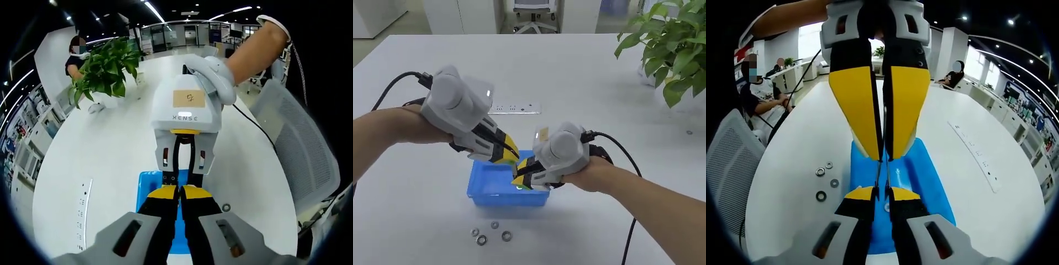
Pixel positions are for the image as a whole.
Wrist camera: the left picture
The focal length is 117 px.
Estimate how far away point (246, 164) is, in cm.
26.4
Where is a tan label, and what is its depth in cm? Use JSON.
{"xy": [188, 98], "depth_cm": 9.1}
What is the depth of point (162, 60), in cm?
119.6
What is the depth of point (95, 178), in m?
0.273
